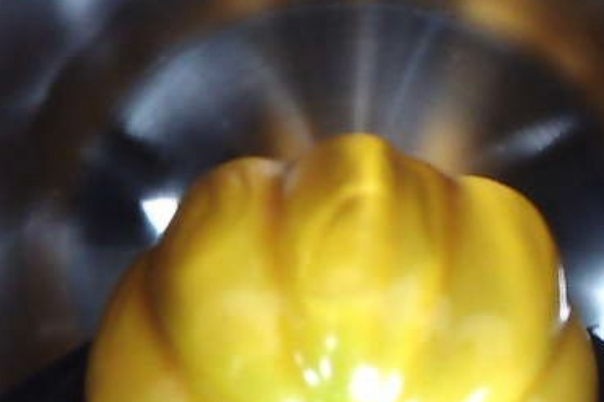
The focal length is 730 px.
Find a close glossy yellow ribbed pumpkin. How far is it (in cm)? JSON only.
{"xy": [343, 347], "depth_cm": 9.0}
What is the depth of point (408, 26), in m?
0.136
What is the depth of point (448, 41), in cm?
13.5
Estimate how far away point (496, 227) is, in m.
0.103
